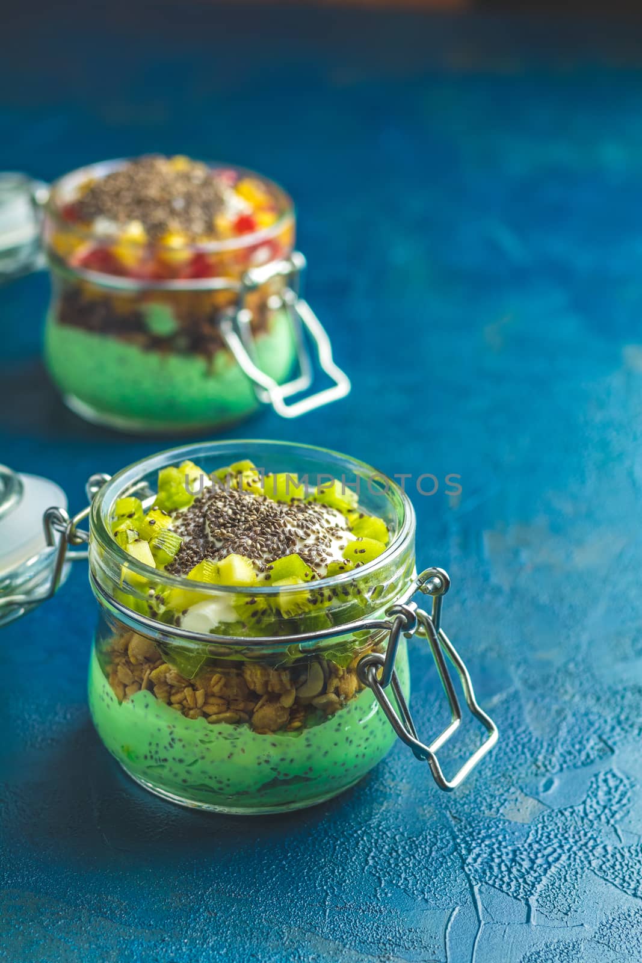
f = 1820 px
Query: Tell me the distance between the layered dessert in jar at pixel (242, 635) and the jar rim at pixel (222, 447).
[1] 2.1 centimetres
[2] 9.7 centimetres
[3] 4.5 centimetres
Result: [2] 9.7 centimetres
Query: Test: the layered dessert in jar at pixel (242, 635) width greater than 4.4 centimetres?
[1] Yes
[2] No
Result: [1] Yes
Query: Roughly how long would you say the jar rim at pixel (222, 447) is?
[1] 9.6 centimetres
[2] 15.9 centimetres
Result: [1] 9.6 centimetres
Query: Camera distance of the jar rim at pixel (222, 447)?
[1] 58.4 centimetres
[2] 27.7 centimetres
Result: [1] 58.4 centimetres
